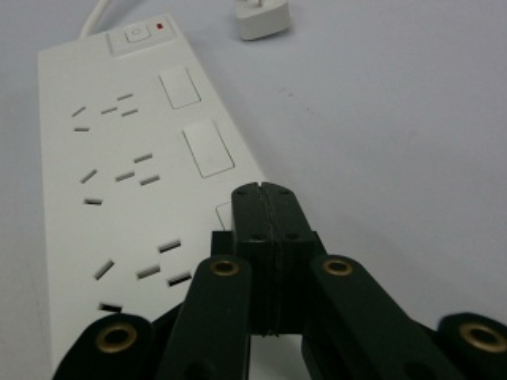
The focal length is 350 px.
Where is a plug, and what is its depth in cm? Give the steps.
Location: (265, 16)
Endpoints: (238, 19), (290, 19)
Span in pixels = 290 - 238 = 52 px
Physical span ≈ 3.3 cm
Distance from the camera = focal length · physical span / span in pixels = 350 · 3.3 / 52 = 22.2 cm
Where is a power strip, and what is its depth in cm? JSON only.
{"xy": [149, 160], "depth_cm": 14.2}
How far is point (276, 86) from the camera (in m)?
0.20
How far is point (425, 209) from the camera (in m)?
0.14
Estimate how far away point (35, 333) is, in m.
0.13
